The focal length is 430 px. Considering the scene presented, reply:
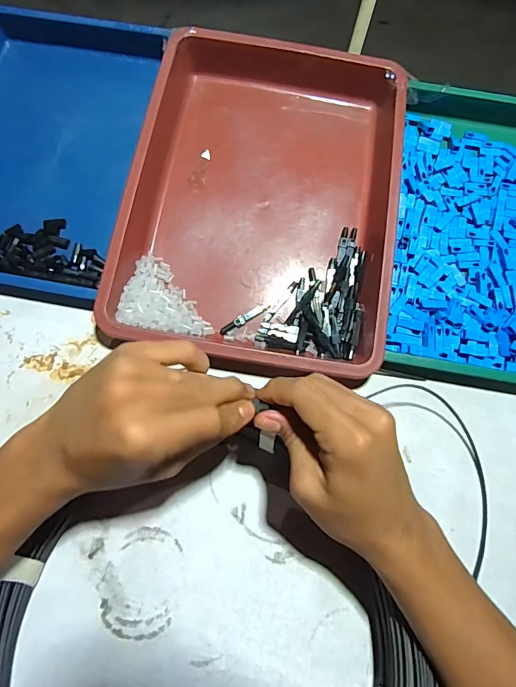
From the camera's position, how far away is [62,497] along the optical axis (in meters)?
0.264

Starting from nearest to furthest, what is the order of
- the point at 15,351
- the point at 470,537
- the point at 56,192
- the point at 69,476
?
the point at 69,476 < the point at 470,537 < the point at 15,351 < the point at 56,192

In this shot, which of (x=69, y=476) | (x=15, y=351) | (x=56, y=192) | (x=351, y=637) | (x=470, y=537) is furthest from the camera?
(x=56, y=192)

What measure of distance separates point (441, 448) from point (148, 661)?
0.278m

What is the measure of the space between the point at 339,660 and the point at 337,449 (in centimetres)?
16.7

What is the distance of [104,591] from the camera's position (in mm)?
332

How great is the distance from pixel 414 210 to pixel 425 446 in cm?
24.0

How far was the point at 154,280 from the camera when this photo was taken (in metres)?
0.433

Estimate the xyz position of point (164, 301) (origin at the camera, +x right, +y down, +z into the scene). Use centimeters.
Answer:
(-9.2, -4.6, 42.9)

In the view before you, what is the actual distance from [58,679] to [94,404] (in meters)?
0.196

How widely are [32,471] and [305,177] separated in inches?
15.00

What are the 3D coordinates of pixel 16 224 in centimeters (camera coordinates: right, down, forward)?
(-25.8, -13.1, 44.9)

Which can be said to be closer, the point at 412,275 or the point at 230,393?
the point at 230,393

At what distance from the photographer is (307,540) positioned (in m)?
0.362

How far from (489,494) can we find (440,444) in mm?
52

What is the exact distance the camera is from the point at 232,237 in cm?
45.0

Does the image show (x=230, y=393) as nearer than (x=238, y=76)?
Yes

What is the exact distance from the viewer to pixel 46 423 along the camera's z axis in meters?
0.261

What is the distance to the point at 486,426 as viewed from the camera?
1.356 feet

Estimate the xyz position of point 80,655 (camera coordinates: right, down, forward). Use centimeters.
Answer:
(-11.4, 19.6, 31.4)

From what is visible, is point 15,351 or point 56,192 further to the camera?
point 56,192

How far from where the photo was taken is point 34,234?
1.462 ft

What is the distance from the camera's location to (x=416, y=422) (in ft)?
1.372
